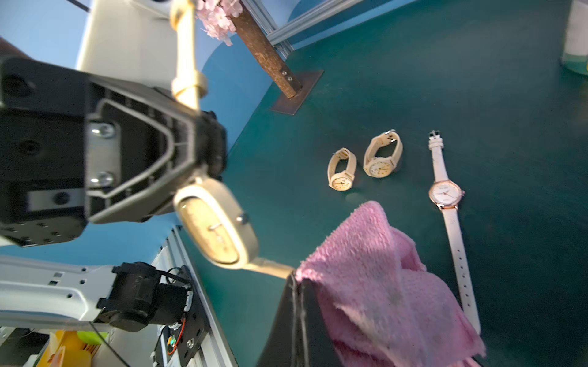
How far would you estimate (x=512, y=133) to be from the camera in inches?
8.99

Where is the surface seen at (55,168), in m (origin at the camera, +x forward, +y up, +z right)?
(0.097, 0.002, -0.112)

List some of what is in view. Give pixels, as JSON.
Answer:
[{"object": "dial", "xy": [211, 231]}]

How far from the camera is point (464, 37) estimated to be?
1.099ft

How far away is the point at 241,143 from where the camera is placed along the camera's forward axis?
2.256ft

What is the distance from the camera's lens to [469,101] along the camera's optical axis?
277 millimetres

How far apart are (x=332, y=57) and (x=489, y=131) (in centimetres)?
44.6

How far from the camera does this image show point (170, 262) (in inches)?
22.72

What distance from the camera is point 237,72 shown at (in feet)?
2.346

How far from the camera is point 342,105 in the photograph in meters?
0.448

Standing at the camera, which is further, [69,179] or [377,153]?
[377,153]

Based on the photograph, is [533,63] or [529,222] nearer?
[529,222]

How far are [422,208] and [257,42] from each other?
465 millimetres

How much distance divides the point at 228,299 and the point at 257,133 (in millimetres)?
433

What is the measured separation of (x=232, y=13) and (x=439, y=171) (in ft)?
1.519

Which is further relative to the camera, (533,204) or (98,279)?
(98,279)

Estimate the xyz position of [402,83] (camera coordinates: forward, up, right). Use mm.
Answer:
(368, 148, 194)

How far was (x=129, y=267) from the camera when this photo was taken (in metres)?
0.357
